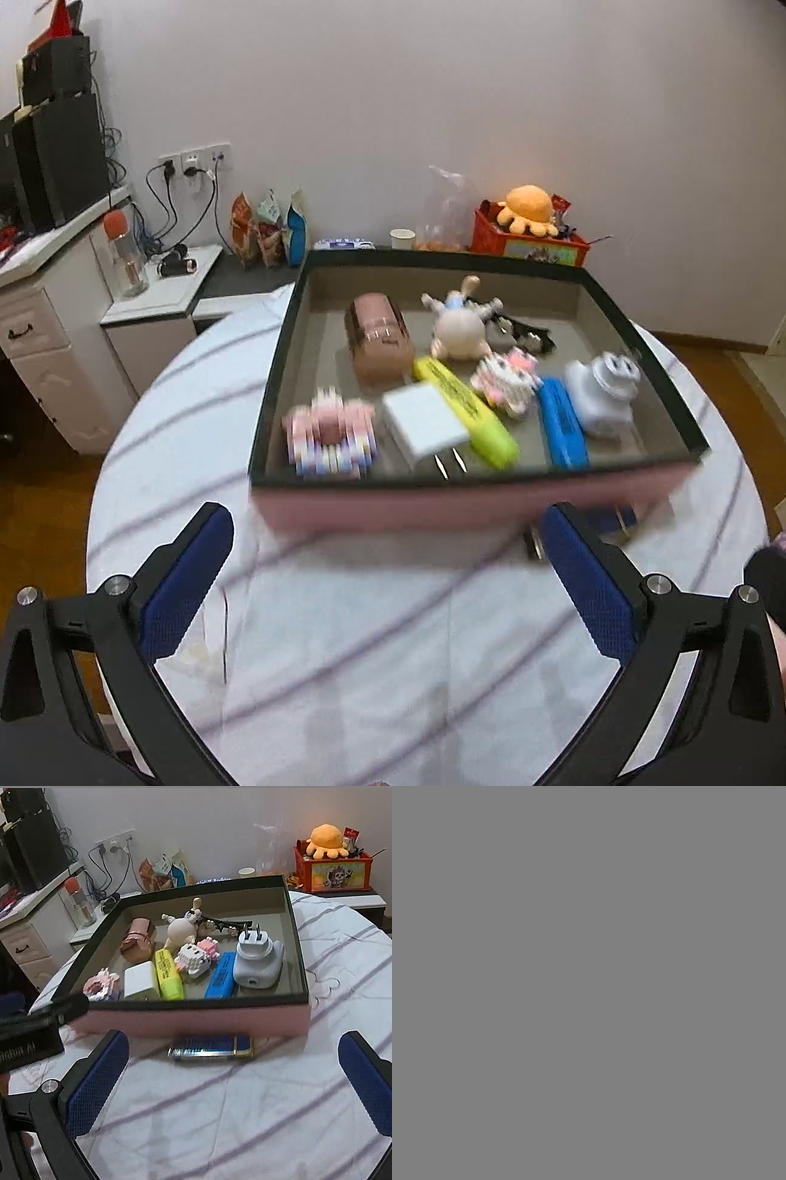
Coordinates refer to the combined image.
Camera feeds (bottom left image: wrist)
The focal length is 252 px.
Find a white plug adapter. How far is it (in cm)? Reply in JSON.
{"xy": [257, 957], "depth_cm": 25.0}
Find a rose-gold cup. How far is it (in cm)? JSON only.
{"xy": [138, 939], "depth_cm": 32.0}
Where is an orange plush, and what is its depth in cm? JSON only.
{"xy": [326, 839], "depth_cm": 91.8}
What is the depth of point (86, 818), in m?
1.011
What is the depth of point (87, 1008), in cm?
16.3
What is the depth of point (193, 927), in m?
0.337
